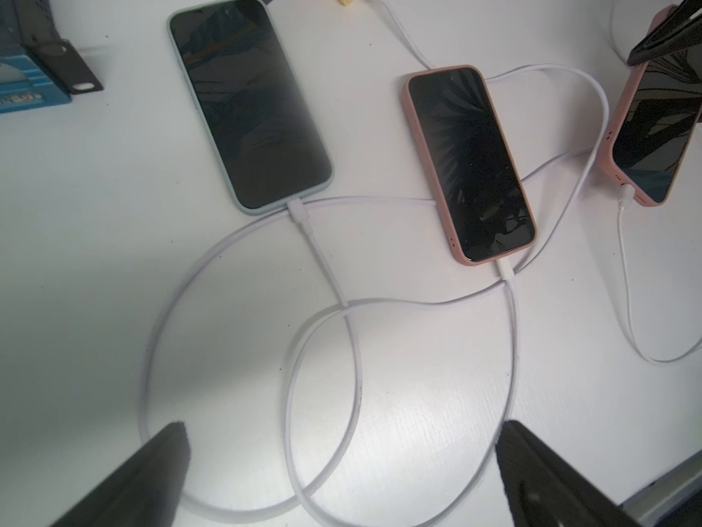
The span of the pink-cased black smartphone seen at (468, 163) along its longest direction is 150 mm.
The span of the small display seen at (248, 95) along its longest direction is 145 mm.
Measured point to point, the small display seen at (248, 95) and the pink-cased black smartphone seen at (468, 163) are 172 mm apart.
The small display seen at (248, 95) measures 69 mm across.
